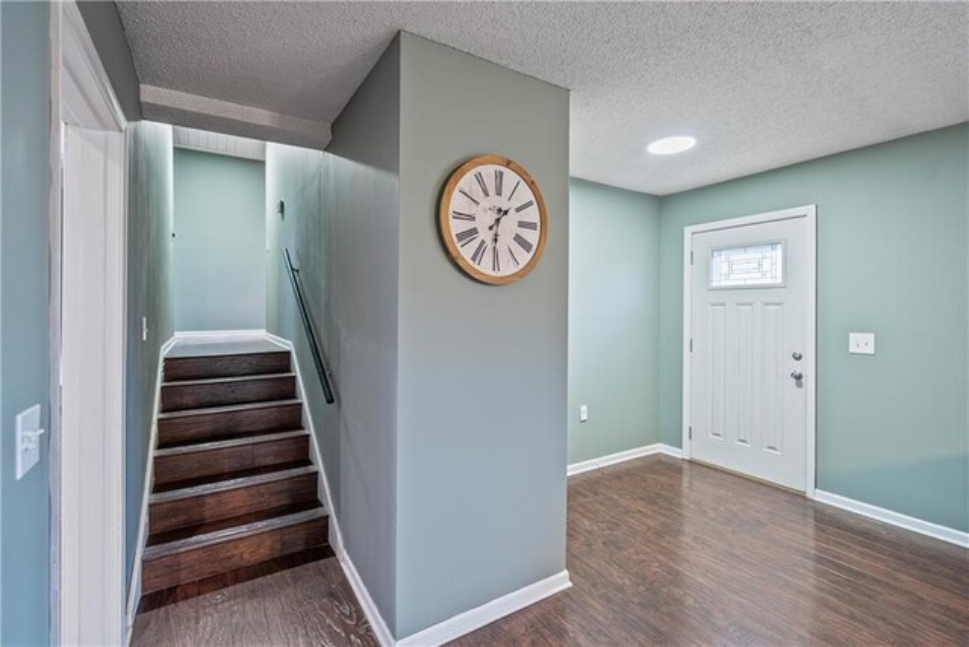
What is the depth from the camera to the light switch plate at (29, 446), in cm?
87.5
